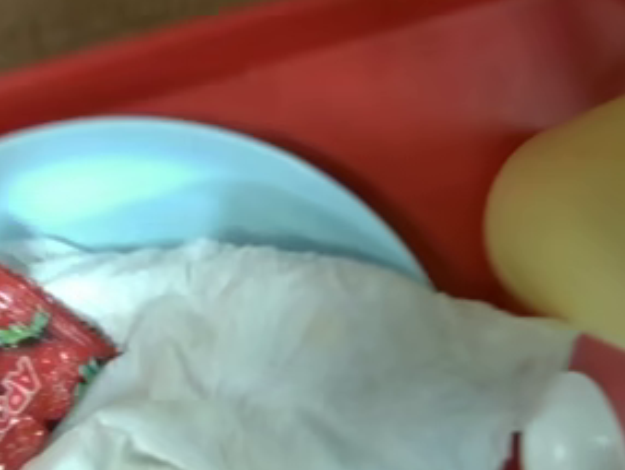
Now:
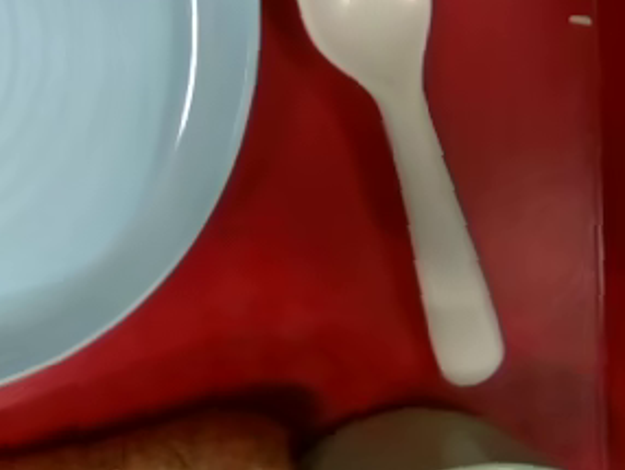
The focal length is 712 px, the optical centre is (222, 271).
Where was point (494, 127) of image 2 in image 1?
out of view
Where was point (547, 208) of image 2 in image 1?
out of view
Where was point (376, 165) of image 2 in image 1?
out of view
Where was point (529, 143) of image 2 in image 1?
out of view
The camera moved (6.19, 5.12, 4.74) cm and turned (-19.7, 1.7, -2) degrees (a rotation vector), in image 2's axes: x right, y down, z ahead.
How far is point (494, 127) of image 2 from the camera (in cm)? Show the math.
Match in image 1: out of view, so can't triangulate
Estimated depth ≈ 20.3 cm
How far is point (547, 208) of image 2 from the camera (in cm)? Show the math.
Match in image 1: out of view, so can't triangulate
Estimated depth ≈ 21.5 cm
